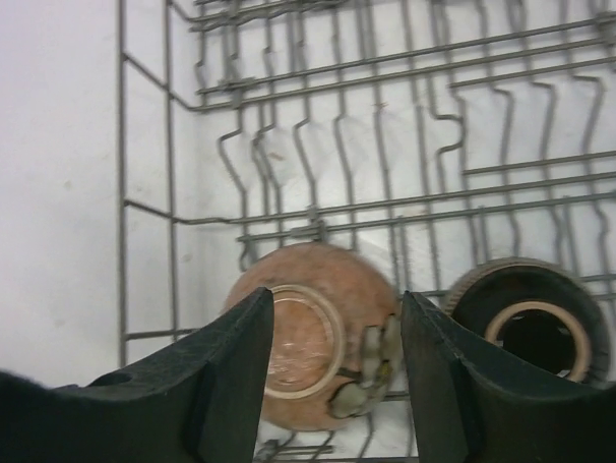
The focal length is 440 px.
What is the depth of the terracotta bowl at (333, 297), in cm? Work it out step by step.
Physical span ≈ 11.4 cm
Edges: (263, 416), (336, 248)
Span in pixels = sqrt((336 - 263)^2 + (416 - 248)^2) = 183 px
Distance = focal length * physical span / span in pixels = 440 * 11.4 / 183 = 27.4 cm
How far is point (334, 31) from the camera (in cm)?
36.2
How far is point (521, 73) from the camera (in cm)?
33.2
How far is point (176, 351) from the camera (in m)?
0.091
